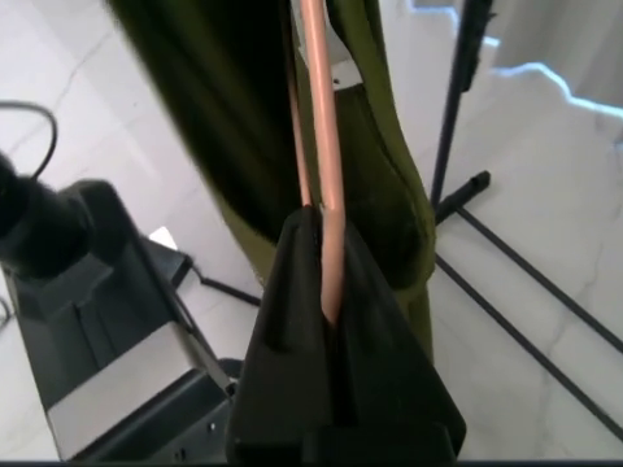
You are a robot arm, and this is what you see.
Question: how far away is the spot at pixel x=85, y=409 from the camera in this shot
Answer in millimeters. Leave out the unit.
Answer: 349

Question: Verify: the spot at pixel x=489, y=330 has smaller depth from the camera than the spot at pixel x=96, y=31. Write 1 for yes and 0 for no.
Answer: 1

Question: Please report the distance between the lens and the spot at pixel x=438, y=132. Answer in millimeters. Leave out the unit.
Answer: 1272

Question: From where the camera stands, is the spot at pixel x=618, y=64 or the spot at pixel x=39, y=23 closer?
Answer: spot at pixel x=618, y=64

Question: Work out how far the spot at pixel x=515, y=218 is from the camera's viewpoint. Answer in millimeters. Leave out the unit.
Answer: 1115

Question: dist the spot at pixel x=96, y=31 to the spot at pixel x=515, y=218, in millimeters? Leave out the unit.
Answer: 1771

